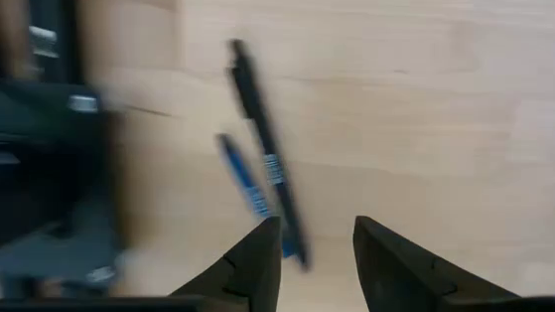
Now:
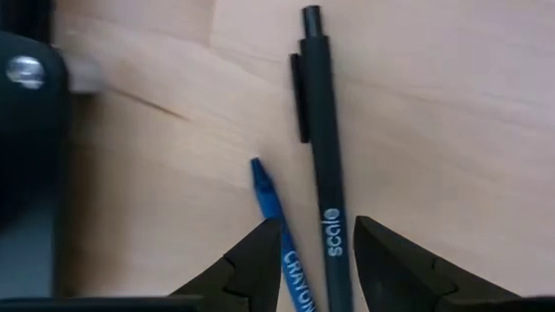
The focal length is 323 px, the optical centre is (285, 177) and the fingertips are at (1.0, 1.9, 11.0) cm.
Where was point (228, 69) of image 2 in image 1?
[197, 82]
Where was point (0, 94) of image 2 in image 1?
[69, 120]
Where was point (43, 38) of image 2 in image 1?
[82, 82]
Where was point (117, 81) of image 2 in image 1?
[131, 102]
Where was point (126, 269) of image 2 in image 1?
[158, 221]
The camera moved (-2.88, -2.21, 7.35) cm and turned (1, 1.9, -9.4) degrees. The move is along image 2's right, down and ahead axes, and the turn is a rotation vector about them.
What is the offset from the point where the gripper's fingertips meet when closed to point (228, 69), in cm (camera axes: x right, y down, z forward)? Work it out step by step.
Same point in image 1: (197, 82)
Lens distortion: small
Without the rotation = (197, 82) rotated by (-1, -1.9, 9.4) degrees = (202, 73)
Parallax in x = 202 − 228 = -26 px
Pixels from centre = 202 − 285 = -83 px
Depth = (focal length × move right − pixels from centre × move ahead) / parallax = (323 × (-2.88) − (-83) × 7.35) / (-26) = (-930.24 − (-610.05)) / (-26) = -320.19 / (-26) = 12.3 cm
Right of the camera = (x − centre x) × depth / focal length = (228 − 285) × 12.3 / 323 = -2.2 cm
Down from the camera = (y − centre y) × depth / focal length = (69 − 177) × 12.3 / 323 = -4.1 cm
Offset = (right, down, depth) − fingertips = (-2.2, -4.1, 12.3) − (1.0, 1.9, 11.0) = (-3.2, -6.0, 1.3) cm
Would the fingertips close on that exact spot? no
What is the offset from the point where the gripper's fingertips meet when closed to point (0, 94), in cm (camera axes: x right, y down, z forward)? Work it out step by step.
Same point in image 1: (69, 120)
Lens distortion: small
Without the rotation = (69, 120) rotated by (-1, -1.9, 9.4) degrees = (66, 89)
Parallax in x = 66 − 0 = 66 px
Pixels from centre = 66 − 285 = -219 px
Depth = (focal length × move right − pixels from centre × move ahead) / parallax = (323 × (-2.88) − (-219) × 7.35) / 66 = (-930.24 − (-1609.65)) / 66 = 679.41 / 66 = 10.3 cm
Right of the camera = (x − centre x) × depth / focal length = (0 − 285) × 10.3 / 323 = -9.1 cm
Down from the camera = (y − centre y) × depth / focal length = (94 − 177) × 10.3 / 323 = -2.6 cm
Offset = (right, down, depth) − fingertips = (-9.1, -2.6, 10.3) − (1.0, 1.9, 11.0) = (-10.1, -4.5, -0.7) cm
Would the fingertips close on that exact spot? no
